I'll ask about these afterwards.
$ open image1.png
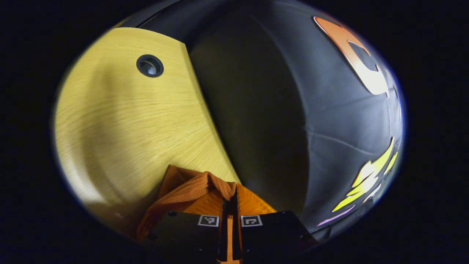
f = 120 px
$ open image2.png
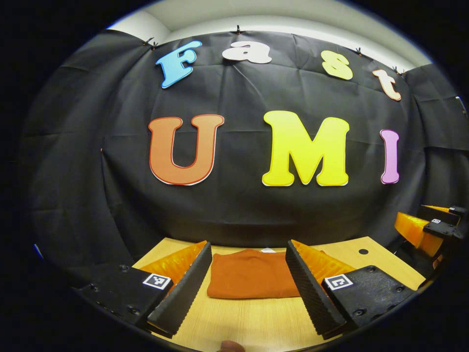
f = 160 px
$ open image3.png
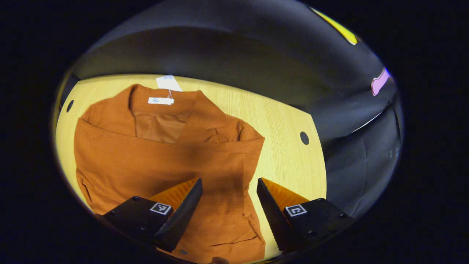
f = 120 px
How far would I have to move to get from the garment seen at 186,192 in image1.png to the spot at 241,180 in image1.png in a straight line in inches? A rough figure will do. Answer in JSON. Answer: {"result_in": 10}
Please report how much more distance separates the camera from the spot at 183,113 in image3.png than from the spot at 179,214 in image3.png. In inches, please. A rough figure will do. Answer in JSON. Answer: {"result_in": 7}
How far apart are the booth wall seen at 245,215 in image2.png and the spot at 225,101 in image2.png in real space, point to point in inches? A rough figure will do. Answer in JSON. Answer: {"result_in": 19}
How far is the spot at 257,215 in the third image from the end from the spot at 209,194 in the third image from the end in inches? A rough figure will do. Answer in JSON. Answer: {"result_in": 2}
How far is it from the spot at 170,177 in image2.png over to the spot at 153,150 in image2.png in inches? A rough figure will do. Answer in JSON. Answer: {"result_in": 6}
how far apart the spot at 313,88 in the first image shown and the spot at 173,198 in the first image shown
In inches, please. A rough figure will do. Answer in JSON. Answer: {"result_in": 10}
